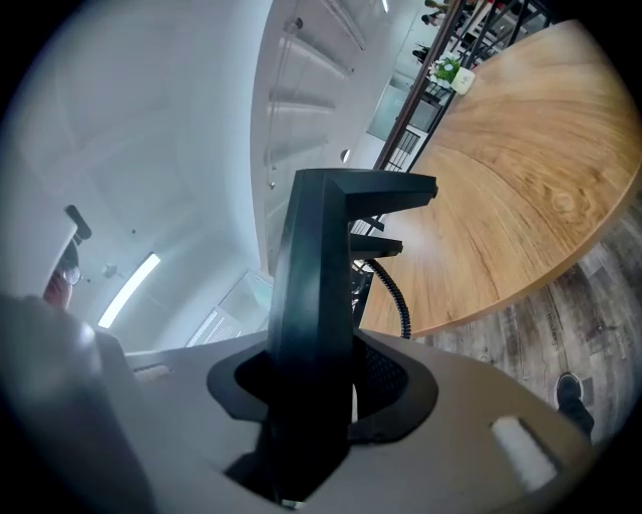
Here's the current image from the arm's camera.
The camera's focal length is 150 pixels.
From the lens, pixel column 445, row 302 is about 0.2 m away.
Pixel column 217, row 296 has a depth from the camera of 2.7 m.
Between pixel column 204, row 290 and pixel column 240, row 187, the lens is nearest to pixel column 240, row 187.
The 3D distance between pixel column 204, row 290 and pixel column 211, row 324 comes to 0.7 m.
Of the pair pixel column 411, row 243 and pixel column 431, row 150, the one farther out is pixel column 431, row 150.
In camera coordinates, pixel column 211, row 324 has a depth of 2.5 m.
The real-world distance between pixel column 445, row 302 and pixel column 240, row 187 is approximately 2.4 m.
